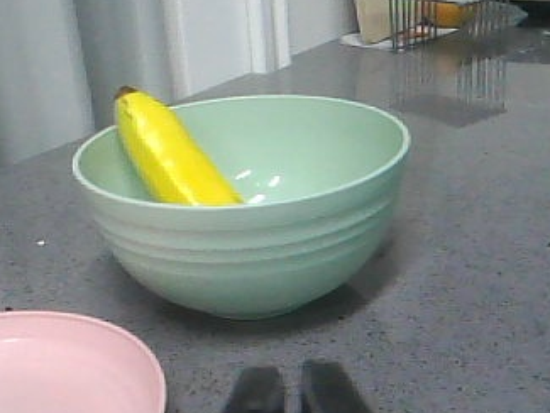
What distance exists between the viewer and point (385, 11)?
1132mm

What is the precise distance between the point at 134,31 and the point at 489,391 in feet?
1.96

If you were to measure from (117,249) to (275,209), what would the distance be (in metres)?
0.10

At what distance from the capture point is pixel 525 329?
469mm

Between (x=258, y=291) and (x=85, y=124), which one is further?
(x=85, y=124)

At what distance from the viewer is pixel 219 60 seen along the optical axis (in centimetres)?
96.6

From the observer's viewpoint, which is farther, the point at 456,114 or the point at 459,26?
the point at 459,26

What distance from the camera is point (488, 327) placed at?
47.3cm

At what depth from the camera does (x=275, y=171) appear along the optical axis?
0.59 m

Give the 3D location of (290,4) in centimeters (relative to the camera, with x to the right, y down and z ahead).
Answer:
(1.9, -25.5, 106.1)

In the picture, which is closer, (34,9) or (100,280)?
(100,280)

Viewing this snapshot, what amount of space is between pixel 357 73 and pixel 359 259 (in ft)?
1.89

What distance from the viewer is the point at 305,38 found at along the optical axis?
109.5cm

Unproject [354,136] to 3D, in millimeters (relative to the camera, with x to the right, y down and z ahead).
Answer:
(53, -47, 553)

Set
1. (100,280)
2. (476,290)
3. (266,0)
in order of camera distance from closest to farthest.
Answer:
(476,290) → (100,280) → (266,0)

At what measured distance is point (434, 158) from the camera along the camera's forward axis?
2.380ft

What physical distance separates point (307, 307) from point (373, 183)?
104mm

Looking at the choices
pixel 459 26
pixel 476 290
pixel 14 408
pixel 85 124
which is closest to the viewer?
pixel 14 408

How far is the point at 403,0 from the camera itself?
1.09 meters

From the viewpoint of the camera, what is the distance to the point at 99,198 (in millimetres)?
439

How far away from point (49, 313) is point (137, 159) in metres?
0.12

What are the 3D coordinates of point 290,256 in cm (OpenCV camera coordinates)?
(0.8, 2.6, 42.9)
